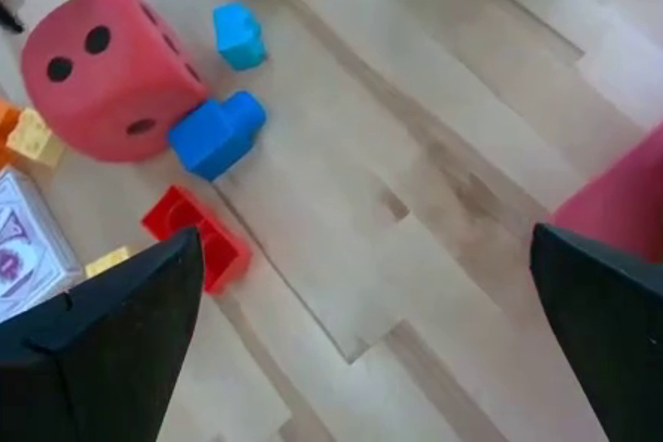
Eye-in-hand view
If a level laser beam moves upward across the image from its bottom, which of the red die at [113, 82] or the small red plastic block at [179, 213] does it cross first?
the small red plastic block
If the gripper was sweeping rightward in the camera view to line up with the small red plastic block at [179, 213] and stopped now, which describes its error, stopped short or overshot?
overshot
